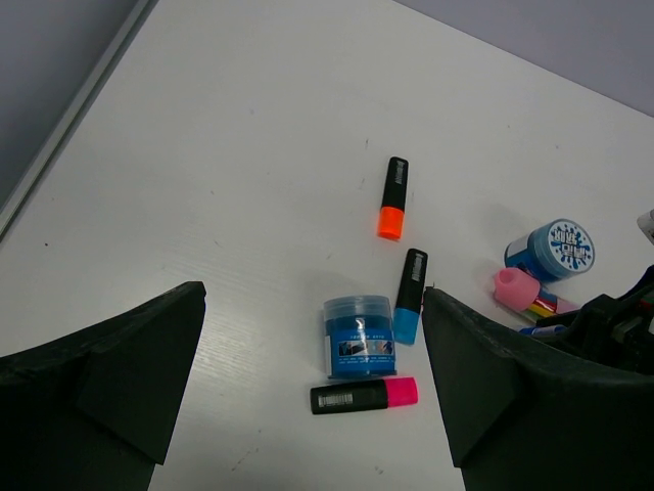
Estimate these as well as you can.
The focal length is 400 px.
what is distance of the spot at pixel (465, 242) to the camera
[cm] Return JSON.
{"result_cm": 48.0}
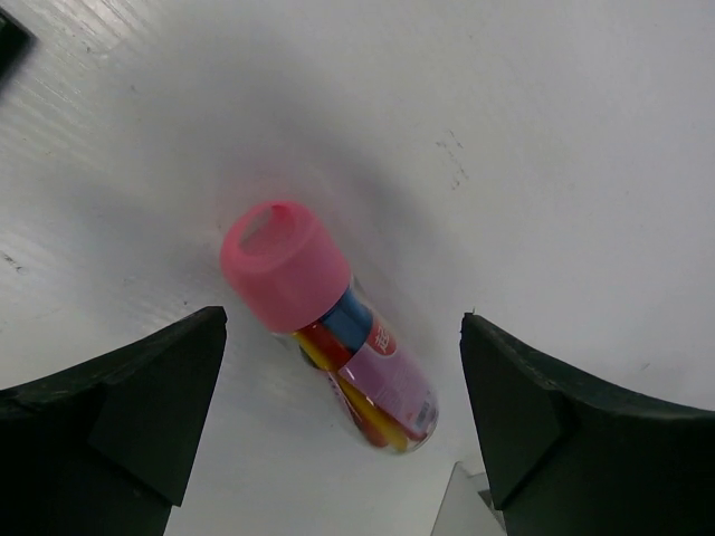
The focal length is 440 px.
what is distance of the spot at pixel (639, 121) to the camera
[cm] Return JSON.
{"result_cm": 23.9}
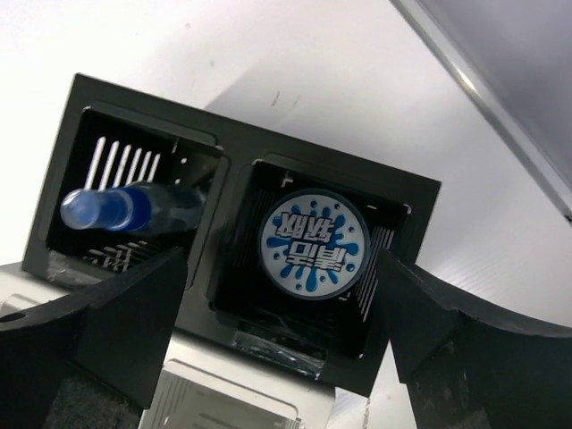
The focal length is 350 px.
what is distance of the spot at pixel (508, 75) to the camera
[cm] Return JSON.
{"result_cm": 28.8}
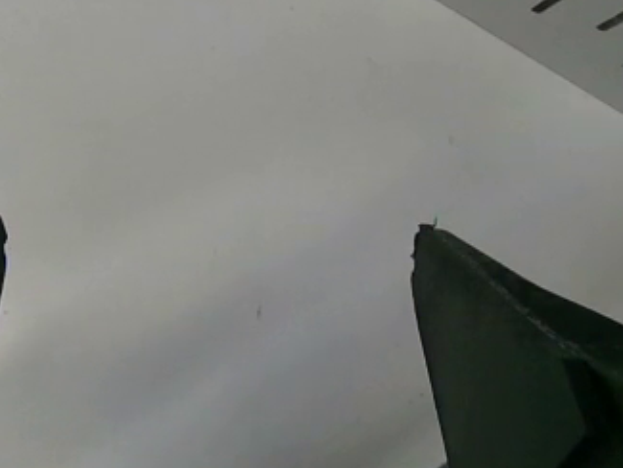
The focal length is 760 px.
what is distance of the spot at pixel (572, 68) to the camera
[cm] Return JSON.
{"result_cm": 44.2}
